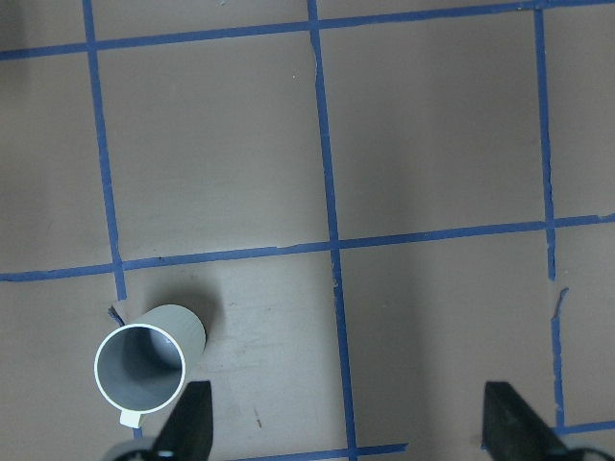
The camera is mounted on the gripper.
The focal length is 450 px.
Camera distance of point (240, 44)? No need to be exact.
48 cm
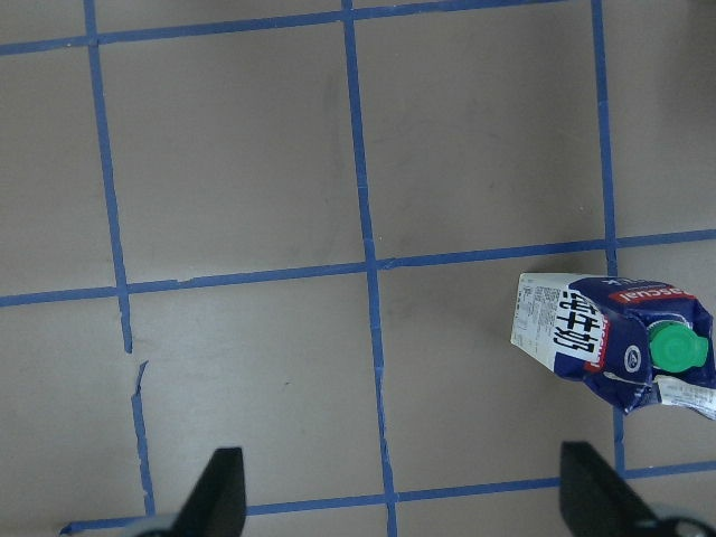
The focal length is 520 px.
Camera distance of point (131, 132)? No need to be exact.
49 cm
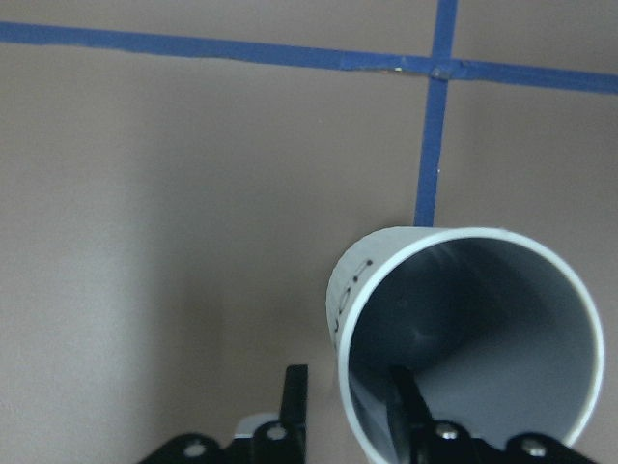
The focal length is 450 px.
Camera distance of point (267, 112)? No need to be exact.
22 cm
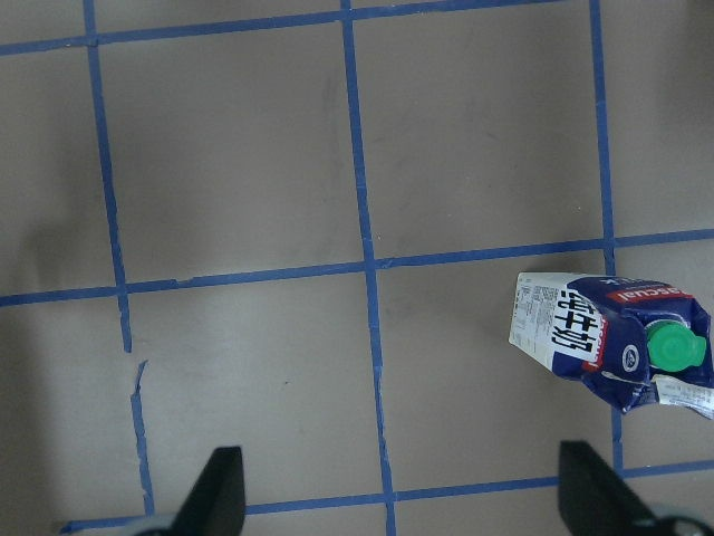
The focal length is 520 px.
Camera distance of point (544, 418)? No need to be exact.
53 cm
